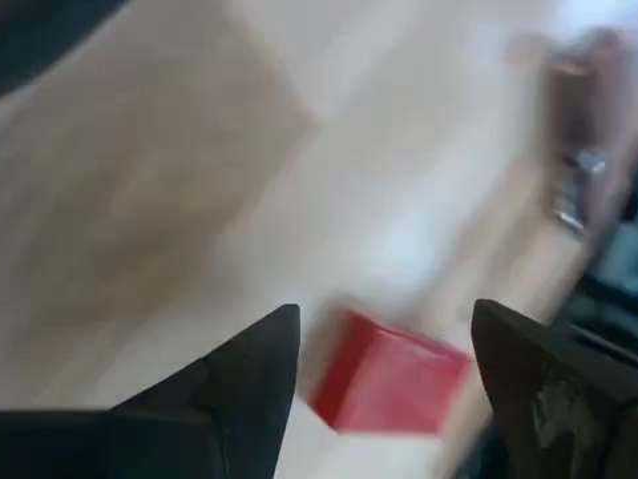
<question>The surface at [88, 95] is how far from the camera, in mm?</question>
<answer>83 millimeters</answer>
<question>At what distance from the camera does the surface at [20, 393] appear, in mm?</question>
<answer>91 millimeters</answer>
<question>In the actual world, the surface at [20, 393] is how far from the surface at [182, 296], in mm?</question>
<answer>36 millimeters</answer>
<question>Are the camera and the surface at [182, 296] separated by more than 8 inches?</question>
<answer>No</answer>
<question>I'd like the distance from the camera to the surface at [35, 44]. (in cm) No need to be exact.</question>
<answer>8 centimeters</answer>
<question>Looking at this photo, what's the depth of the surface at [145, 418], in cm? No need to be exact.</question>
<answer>4 centimeters</answer>
